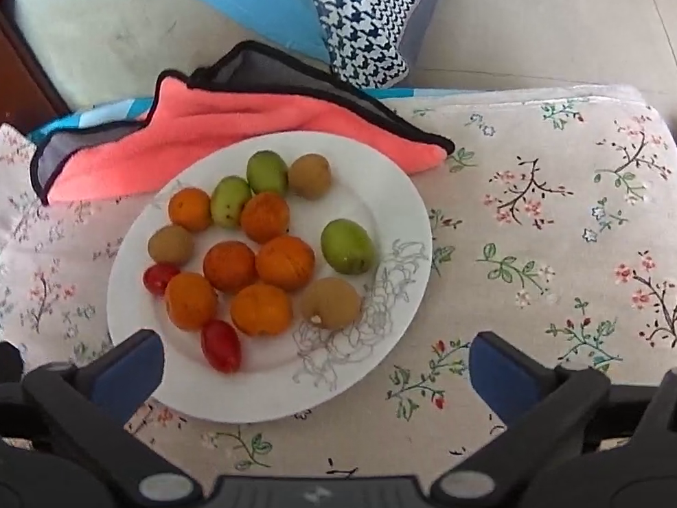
The pink towel seen at (191, 121) should sit in the middle of the final image. Trimming is not allowed, only adding canvas: which side, right or left?
Answer:
left
Should someone behind the camera, looking the same way, grab the pink towel seen at (191, 121) with their right or left hand to avoid reaching across their body?
Answer:
left
